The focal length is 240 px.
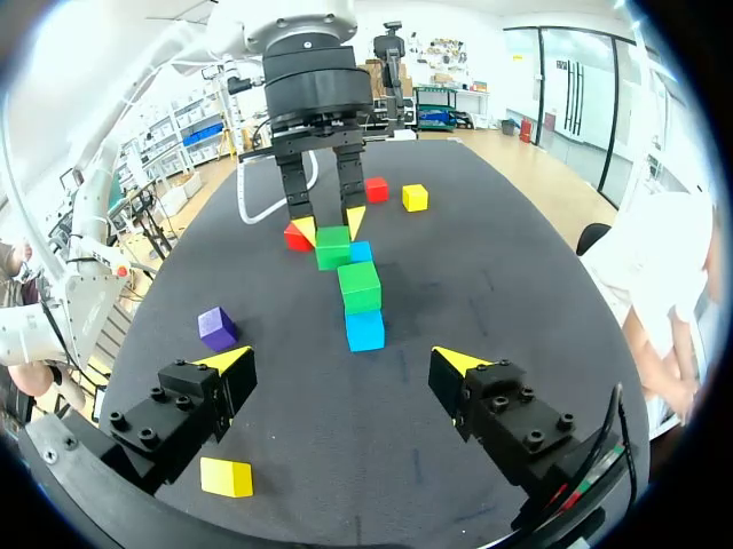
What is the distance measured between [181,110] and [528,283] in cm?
495.3

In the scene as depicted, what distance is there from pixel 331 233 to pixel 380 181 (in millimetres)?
198

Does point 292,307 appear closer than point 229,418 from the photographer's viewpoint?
No

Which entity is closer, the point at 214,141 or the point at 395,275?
the point at 395,275

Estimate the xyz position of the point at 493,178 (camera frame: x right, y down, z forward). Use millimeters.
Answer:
(294, -179, 414)

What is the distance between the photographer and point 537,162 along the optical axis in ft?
7.73

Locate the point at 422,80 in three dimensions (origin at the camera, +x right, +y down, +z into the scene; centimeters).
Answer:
(121.5, -315.3, 309.0)

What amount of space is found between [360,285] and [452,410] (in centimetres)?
12.1

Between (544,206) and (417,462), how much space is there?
93.97 inches

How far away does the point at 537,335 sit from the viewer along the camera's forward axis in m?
0.18

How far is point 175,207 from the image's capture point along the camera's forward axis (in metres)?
2.27

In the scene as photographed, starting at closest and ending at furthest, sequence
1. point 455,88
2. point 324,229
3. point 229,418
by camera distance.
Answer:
point 229,418 < point 324,229 < point 455,88

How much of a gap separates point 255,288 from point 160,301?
0.557ft

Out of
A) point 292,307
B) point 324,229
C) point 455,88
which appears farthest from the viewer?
point 455,88

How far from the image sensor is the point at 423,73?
3013mm

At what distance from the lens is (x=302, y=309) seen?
246 millimetres

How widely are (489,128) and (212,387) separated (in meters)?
5.20

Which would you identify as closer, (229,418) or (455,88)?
(229,418)

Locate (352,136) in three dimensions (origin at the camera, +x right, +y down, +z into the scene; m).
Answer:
(0.001, -0.106, 0.178)

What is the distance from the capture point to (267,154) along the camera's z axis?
178 millimetres

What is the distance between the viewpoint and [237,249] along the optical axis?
1.102ft

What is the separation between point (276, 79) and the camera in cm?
10.2

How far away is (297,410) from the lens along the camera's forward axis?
17.1 cm
